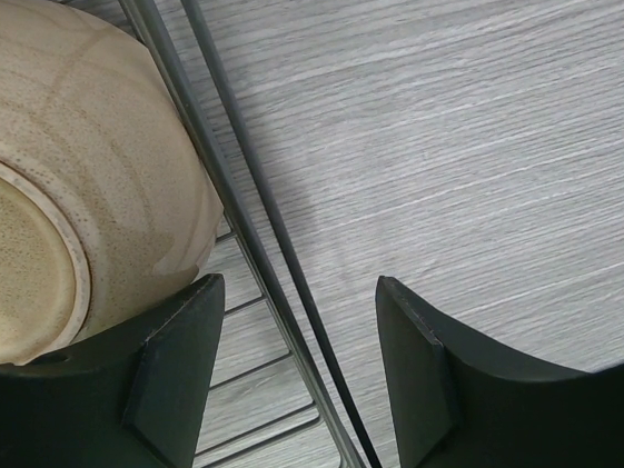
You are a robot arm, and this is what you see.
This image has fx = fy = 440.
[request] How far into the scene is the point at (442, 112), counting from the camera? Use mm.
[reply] Maybe 187 millimeters.
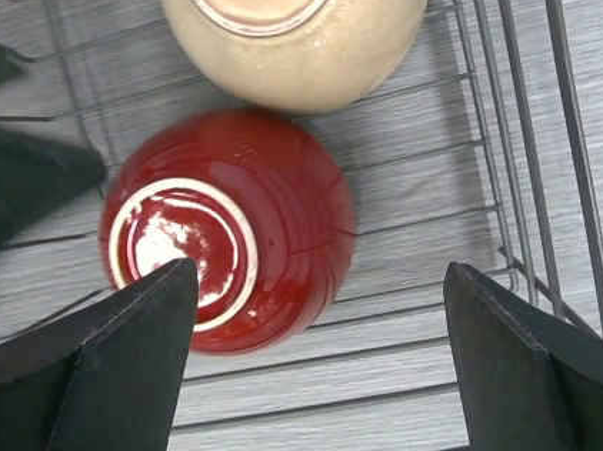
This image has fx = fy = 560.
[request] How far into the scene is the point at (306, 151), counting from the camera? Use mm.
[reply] Maybe 241 millimeters.
